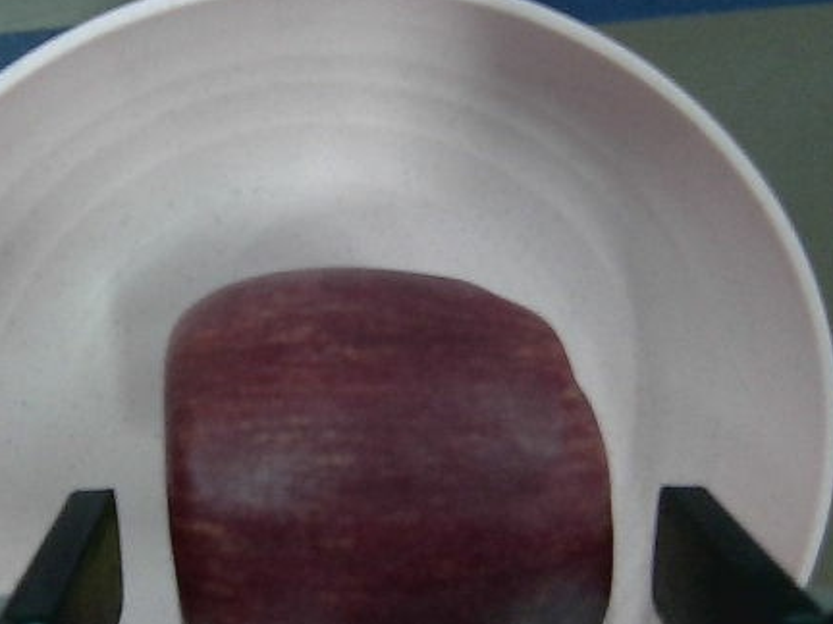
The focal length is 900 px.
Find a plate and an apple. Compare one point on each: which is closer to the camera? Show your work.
Plate: pixel (238, 126), depth ≈ 17.0 cm
Apple: pixel (392, 520), depth ≈ 11.6 cm
Depths: 11.6 < 17.0
Closer: apple
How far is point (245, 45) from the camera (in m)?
0.16
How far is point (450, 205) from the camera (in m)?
0.18
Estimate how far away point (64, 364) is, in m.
0.19
